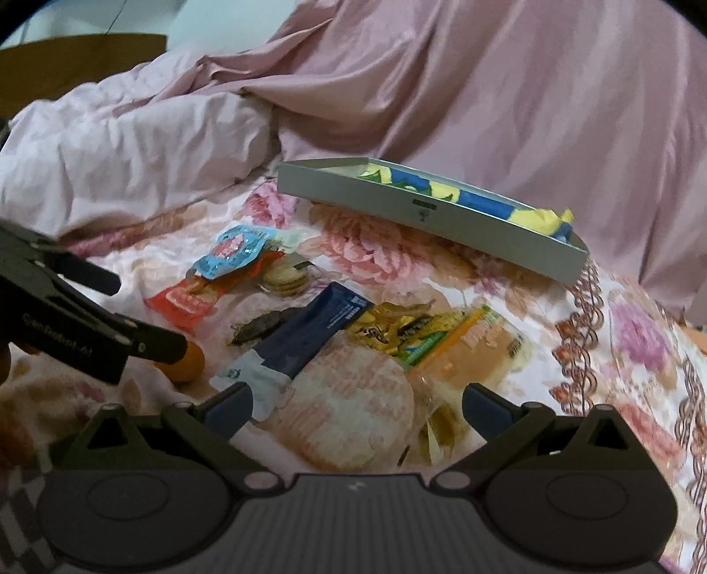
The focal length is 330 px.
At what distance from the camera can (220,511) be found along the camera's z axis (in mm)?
44

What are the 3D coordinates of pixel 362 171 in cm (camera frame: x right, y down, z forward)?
(0.8, -23.0, 52.6)

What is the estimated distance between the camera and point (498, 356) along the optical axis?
0.203 metres

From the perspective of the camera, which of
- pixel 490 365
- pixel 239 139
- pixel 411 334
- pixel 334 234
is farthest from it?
pixel 239 139

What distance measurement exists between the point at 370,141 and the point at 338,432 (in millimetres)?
545

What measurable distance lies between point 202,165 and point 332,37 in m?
0.385

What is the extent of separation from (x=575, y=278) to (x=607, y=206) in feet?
1.343

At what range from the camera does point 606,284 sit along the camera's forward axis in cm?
29.9

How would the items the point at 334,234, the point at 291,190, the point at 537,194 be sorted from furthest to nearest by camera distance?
the point at 537,194, the point at 334,234, the point at 291,190

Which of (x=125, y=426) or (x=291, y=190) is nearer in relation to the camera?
(x=125, y=426)

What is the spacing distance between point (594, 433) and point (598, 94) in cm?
63.0

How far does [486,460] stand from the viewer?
0.061 meters

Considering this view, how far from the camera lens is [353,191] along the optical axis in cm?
31.5

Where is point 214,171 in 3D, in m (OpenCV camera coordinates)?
(-0.213, -0.201, 0.425)

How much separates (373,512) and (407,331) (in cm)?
20.9

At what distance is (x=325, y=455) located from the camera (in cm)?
14.7

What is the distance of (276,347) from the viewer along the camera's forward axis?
0.728ft

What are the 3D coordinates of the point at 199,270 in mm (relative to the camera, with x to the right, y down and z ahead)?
(-140, -31, 265)

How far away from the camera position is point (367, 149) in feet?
1.853

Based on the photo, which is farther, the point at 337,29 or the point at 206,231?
the point at 337,29

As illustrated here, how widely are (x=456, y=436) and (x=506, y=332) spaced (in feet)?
0.279

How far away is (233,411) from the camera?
0.105 m

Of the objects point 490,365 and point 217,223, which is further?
point 217,223
